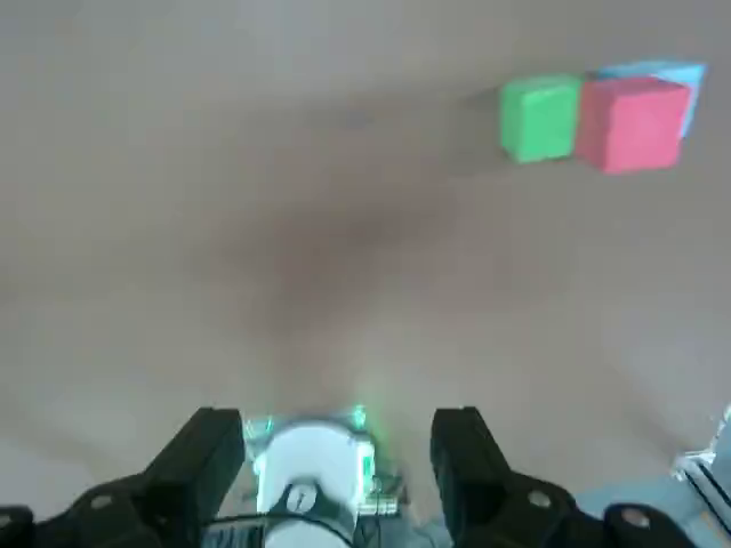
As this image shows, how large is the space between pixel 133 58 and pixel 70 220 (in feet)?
0.63

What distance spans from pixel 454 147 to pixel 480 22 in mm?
115

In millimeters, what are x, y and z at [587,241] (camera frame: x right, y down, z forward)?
(261, -45, 525)

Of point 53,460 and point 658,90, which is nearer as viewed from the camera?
point 658,90

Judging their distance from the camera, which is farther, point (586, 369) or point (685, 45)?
point (586, 369)

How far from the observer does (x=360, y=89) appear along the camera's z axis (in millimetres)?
421

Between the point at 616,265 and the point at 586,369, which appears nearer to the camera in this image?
the point at 616,265

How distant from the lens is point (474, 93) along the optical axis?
1.407 feet

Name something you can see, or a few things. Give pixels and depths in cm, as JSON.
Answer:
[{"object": "green cube", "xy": [539, 117], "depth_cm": 38.9}]

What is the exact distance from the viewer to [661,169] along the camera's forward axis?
1.577 feet

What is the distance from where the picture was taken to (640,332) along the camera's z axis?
0.61 meters

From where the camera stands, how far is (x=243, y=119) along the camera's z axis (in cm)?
43.0

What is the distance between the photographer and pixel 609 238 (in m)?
0.52

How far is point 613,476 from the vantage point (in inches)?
30.86

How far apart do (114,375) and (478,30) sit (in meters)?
0.61

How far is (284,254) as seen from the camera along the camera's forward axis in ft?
1.68

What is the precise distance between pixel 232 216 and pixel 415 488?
22.61 inches

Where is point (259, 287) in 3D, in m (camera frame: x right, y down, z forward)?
(-0.132, 0.010, 0.535)
